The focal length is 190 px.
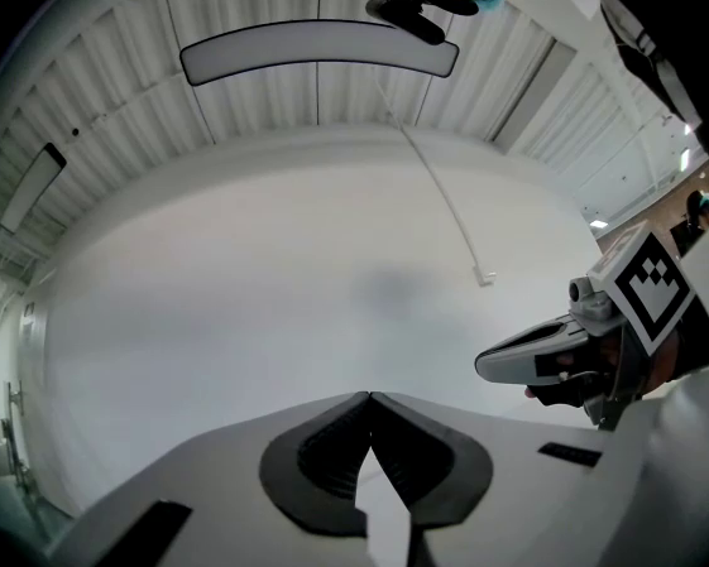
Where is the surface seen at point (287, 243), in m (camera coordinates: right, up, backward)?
(-0.254, 0.154, -0.706)

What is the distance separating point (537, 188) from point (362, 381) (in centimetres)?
189.9

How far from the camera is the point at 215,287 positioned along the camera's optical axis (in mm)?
626

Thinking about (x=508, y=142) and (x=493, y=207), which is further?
(x=508, y=142)

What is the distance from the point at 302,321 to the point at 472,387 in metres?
0.625

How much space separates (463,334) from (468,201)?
715mm

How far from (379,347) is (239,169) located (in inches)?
43.56

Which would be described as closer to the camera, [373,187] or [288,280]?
[288,280]

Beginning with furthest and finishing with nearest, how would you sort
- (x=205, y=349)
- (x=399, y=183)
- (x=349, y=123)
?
(x=349, y=123) > (x=399, y=183) > (x=205, y=349)

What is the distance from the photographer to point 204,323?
574 mm

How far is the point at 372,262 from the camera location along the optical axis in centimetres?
69.6

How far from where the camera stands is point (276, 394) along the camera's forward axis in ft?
1.668

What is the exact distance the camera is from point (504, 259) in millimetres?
753

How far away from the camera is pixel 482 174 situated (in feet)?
3.300

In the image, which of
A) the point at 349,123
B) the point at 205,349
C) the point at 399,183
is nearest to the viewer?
the point at 205,349

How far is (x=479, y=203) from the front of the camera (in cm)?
88.2

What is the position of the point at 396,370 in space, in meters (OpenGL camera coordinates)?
(0.129, -0.276, -0.555)

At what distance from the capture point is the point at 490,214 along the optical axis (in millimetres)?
862

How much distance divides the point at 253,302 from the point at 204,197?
0.664 m

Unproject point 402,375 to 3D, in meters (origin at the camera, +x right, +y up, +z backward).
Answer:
(0.149, -0.293, -0.549)

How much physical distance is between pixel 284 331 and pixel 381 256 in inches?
16.78

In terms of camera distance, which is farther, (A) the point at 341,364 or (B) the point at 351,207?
(B) the point at 351,207

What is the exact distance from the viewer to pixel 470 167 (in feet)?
3.348
